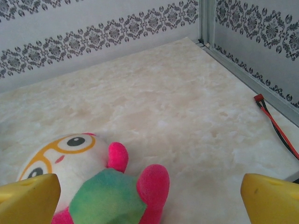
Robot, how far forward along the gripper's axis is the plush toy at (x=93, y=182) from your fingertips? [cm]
Around 8 centimetres to go.
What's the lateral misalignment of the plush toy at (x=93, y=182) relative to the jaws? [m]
From here, 0.06 metres left.
